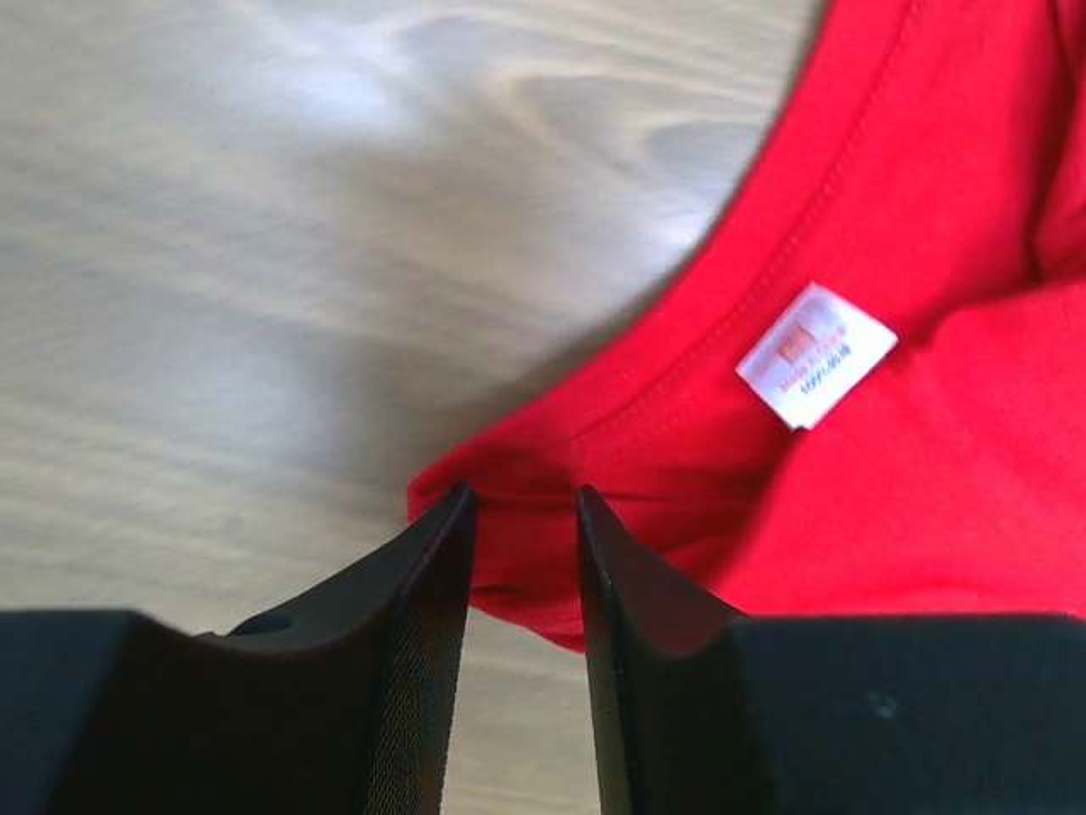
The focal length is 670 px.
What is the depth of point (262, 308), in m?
0.134
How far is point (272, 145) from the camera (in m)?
0.125
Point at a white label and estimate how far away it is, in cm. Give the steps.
Position in the image: (823, 343)
Edge pixels: (766, 401), (858, 309)
Size in the image = √((858 - 766)² + (401 - 309)²) = 130 px
True size ≈ 2.6 cm
Distance from the camera = focal length × true size / size in the image = 670 × 2.6 / 130 = 13.4 cm
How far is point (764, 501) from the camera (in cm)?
15.5
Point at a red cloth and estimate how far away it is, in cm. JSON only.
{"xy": [913, 185], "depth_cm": 14.3}
